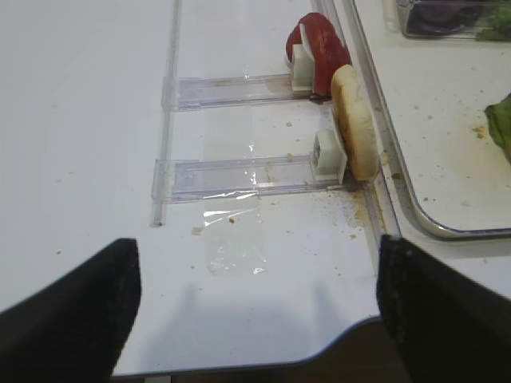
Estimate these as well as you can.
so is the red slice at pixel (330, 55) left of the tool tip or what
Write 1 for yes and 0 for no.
0
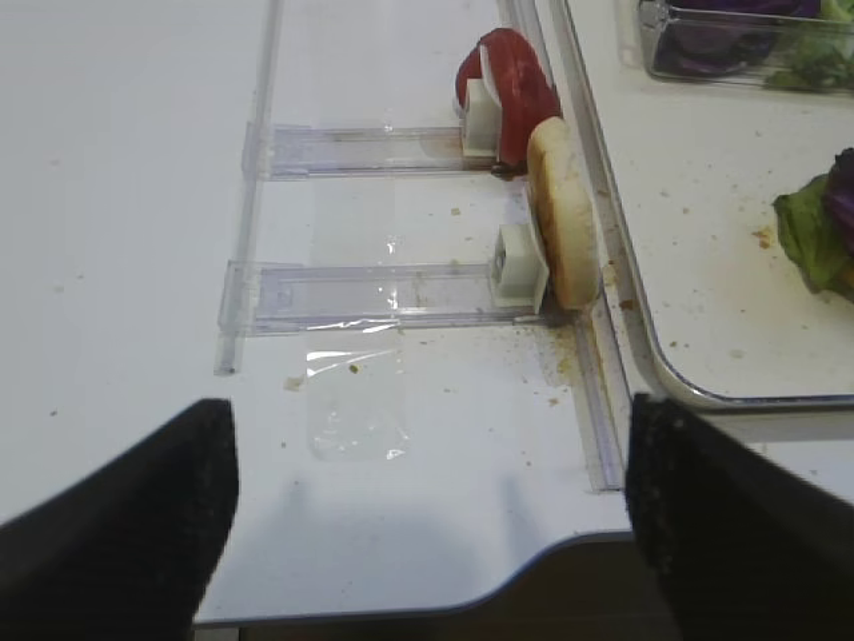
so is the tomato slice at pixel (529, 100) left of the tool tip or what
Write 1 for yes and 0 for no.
0
